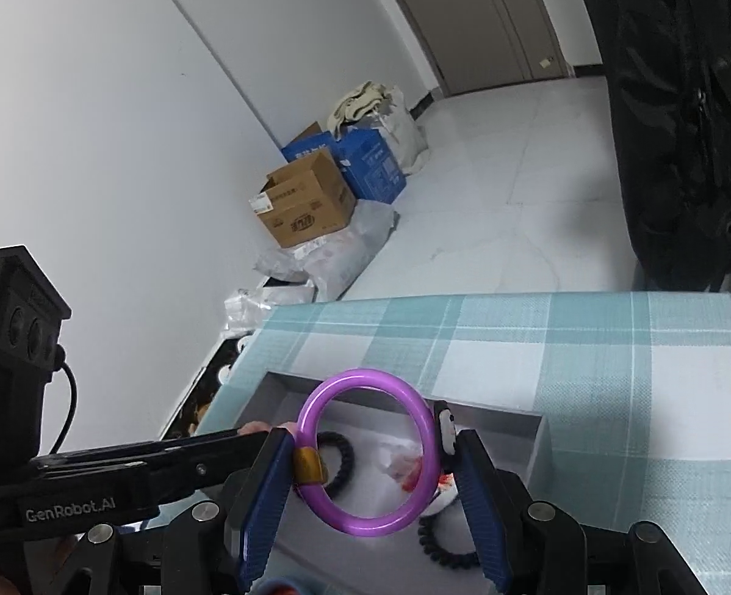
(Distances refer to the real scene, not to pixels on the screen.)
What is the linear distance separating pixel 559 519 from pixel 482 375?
0.176 meters

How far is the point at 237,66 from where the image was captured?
1141mm

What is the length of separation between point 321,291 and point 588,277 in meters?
0.726

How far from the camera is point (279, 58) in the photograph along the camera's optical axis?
4.222 ft

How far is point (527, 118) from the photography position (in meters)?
1.510

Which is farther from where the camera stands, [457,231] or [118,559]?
[457,231]

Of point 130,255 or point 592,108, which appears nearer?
point 130,255

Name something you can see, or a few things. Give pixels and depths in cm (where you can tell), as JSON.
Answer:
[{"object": "box", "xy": [539, 435], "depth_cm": 12.8}, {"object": "purple ring bracelet", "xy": [365, 460]}]

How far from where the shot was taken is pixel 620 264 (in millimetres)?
734

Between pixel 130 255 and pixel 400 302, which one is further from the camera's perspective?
pixel 130 255

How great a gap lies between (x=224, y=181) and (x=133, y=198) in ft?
1.064

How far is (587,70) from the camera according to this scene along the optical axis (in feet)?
5.301

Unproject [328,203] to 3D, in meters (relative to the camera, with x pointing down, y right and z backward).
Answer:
(-0.284, -0.111, -1.111)

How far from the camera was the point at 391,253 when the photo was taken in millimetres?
1179

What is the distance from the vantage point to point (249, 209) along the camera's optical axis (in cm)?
123.4

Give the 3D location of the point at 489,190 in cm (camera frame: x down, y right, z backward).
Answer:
(-36.9, 41.4, -119.1)

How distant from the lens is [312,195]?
1.099m

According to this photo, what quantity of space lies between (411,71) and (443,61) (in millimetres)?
226
